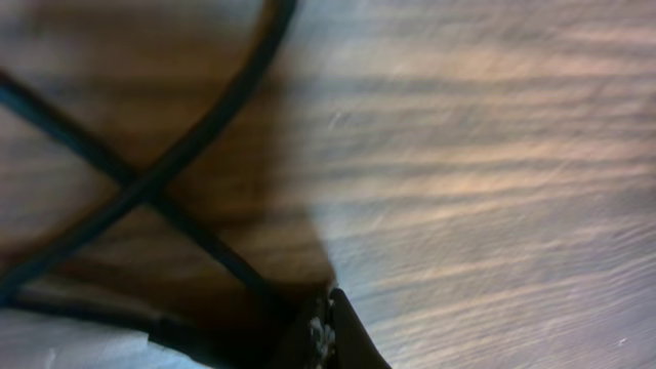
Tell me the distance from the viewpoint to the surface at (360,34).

about 2.9 inches

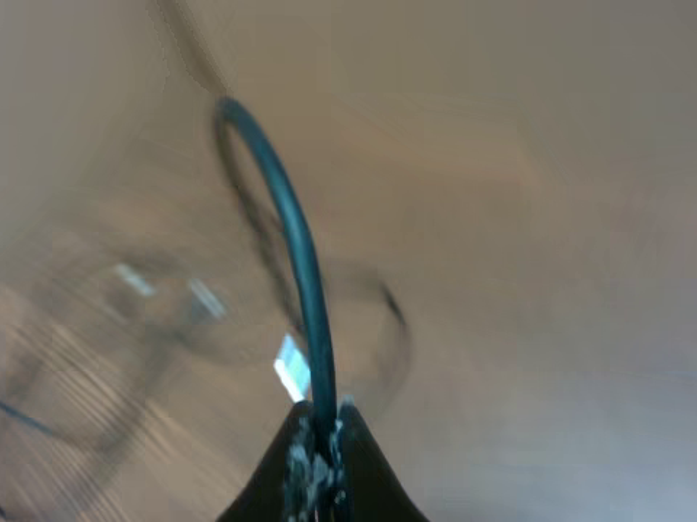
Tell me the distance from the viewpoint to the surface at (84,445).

about 15.0 inches

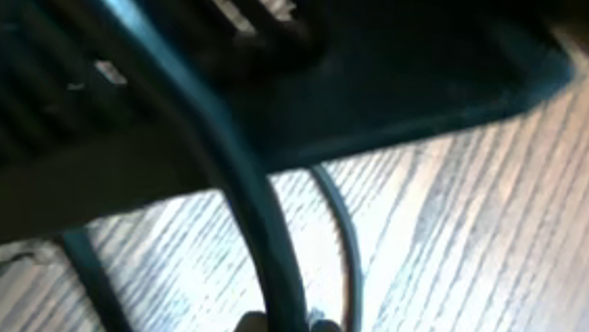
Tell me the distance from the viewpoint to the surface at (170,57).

about 2.7 inches

